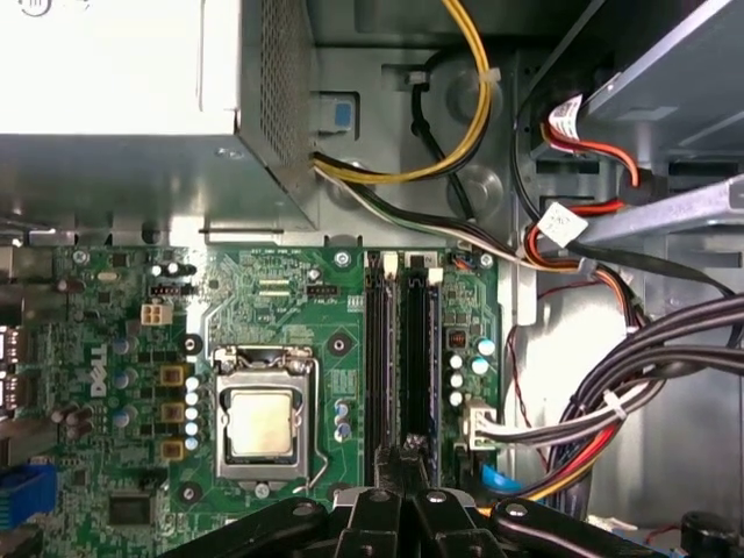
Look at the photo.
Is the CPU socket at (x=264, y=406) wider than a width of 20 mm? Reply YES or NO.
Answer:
YES
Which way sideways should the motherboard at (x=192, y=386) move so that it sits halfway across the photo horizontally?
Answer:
right
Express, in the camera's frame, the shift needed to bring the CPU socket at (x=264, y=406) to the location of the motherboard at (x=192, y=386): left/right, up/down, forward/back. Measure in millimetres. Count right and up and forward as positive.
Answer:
[-35, +10, -2]
